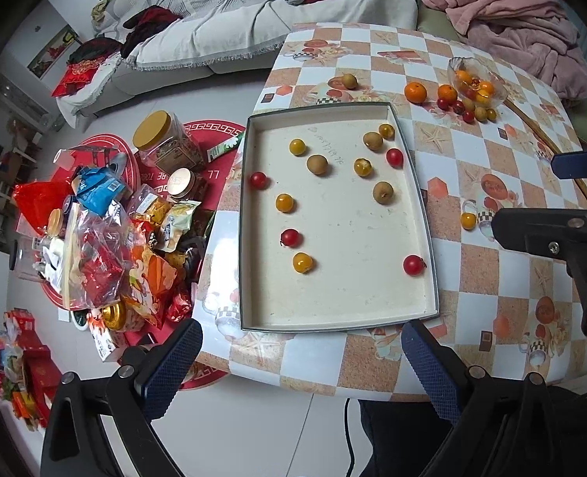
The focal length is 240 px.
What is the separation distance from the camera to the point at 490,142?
0.28m

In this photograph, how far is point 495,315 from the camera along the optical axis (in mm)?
216

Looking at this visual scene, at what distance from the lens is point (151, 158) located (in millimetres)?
474

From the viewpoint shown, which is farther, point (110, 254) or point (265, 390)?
point (265, 390)

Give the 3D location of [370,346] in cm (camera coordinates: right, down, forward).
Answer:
(8.5, 11.9, 23.9)

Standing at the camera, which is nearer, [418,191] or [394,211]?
[418,191]

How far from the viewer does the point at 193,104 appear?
123.1 cm

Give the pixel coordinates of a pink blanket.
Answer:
(514, 27)

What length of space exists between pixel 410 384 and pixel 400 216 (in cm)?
20.3

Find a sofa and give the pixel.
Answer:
[260, 34]

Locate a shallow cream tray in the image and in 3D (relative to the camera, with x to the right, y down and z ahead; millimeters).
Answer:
(338, 296), at (50, 65, 262)

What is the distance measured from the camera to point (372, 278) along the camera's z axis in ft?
0.85

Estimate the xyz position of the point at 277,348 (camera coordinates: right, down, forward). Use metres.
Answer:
(-0.019, 0.125, 0.256)

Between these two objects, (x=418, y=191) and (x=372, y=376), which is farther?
(x=418, y=191)

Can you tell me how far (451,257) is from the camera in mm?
251

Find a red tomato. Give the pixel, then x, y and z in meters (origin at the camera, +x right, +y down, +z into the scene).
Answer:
[412, 264], at (0.131, 0.027, 0.241)

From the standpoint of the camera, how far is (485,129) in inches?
11.28

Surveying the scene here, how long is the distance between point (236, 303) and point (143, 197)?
436 mm

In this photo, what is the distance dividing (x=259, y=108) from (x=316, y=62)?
0.17 meters

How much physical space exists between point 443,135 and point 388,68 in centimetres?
18.6

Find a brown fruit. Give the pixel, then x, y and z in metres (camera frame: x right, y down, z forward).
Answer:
(350, 80), at (0.092, -0.266, 0.334)

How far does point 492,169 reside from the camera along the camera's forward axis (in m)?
0.27

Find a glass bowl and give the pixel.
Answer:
(477,83)
